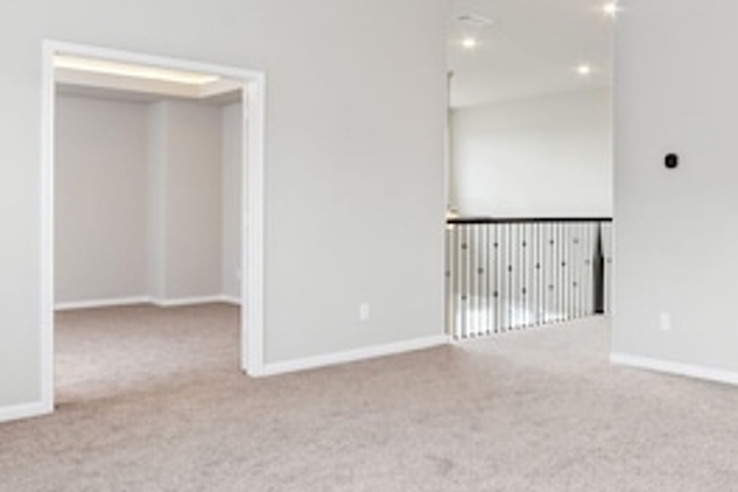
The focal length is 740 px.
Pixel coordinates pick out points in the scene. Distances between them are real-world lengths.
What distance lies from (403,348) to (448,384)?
3.89 ft

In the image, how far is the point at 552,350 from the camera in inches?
236

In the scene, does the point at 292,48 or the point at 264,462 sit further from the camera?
the point at 292,48

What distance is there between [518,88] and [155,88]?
204 inches

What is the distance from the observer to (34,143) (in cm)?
448

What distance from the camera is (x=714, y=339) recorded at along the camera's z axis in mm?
4790

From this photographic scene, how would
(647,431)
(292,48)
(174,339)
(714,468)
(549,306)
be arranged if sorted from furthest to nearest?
(549,306), (174,339), (292,48), (647,431), (714,468)

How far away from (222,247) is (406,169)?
4324 millimetres

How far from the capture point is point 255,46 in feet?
17.3

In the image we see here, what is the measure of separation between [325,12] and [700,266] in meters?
3.29

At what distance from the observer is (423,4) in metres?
6.13

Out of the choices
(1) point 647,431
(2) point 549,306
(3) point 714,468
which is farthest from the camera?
(2) point 549,306

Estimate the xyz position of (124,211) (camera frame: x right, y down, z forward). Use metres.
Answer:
(-2.85, -0.45, 9.58)

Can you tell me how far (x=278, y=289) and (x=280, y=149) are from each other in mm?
992

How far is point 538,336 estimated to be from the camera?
664cm

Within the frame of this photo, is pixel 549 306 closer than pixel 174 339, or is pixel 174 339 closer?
pixel 174 339

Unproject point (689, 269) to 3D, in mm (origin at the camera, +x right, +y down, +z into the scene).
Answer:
(2252, 166, 4924)

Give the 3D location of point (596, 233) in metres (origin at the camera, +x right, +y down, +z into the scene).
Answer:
(2.87, -0.16, 8.92)

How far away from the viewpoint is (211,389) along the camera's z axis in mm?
5041

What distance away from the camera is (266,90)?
5.34 meters

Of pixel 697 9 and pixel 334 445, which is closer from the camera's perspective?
pixel 334 445

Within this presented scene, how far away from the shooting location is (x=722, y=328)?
4.74 meters

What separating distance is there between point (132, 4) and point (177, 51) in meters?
0.37
